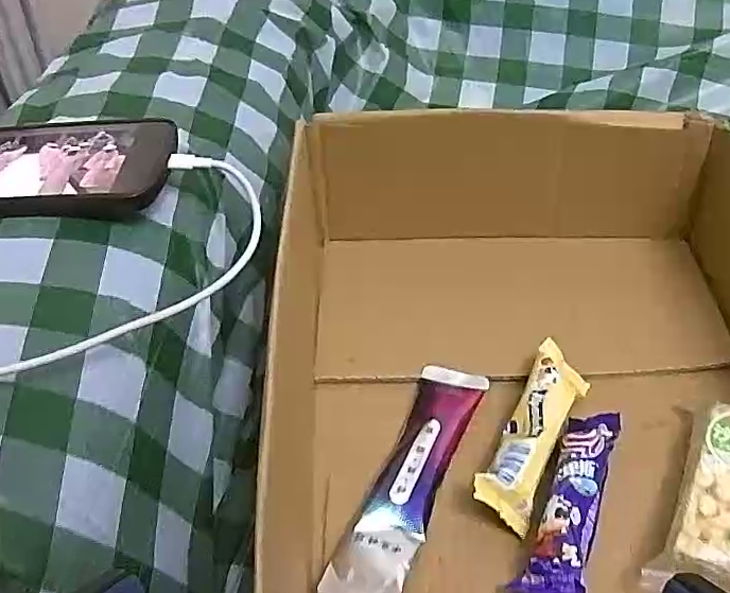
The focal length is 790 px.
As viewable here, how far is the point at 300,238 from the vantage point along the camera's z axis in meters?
0.45

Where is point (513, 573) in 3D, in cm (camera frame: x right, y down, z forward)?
(7.1, 13.3, 36.0)

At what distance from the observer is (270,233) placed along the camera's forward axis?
48.4 centimetres

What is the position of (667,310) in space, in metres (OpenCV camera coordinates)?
(0.196, 0.006, 0.487)

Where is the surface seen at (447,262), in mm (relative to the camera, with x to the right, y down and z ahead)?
(55, -23, 533)

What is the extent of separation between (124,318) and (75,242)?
51 millimetres

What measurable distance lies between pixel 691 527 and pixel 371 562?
0.15 meters

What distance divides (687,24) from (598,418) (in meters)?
0.47

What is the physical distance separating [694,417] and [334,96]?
0.43 m

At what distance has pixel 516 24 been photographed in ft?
2.36

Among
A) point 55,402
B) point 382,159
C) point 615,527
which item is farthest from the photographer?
point 382,159

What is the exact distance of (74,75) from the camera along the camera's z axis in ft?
1.62

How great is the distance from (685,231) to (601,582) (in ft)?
0.94

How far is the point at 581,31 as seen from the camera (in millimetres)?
706

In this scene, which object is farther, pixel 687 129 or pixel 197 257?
pixel 687 129

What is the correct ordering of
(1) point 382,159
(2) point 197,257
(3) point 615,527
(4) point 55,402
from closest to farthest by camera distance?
(4) point 55,402
(3) point 615,527
(2) point 197,257
(1) point 382,159

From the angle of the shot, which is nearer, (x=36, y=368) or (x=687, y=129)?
(x=36, y=368)

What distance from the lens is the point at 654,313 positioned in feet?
1.60

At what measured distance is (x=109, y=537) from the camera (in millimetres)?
304

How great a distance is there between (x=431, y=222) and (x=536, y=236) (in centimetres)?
7.5

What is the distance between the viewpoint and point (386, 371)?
462mm

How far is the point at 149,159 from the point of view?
1.309 feet
